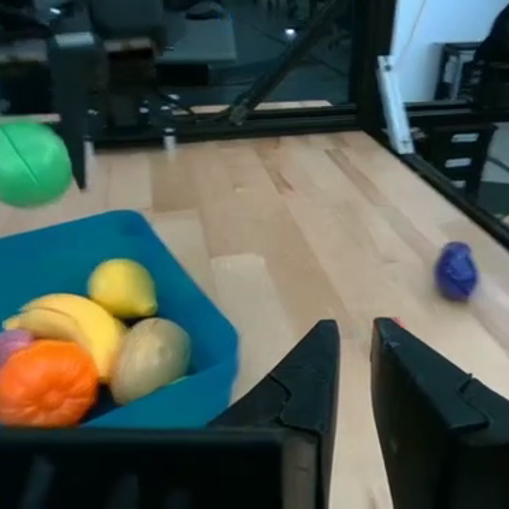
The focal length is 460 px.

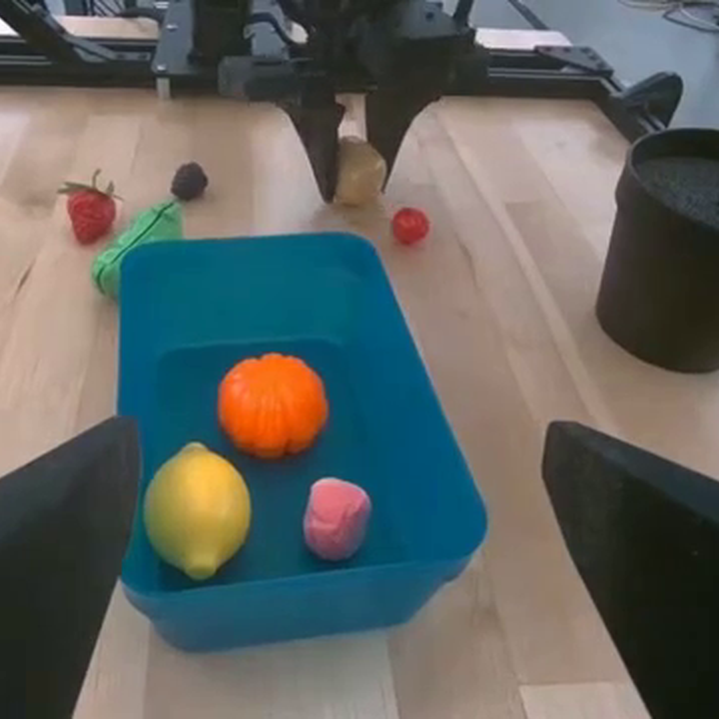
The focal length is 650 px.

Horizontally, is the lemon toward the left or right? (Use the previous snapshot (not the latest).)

left

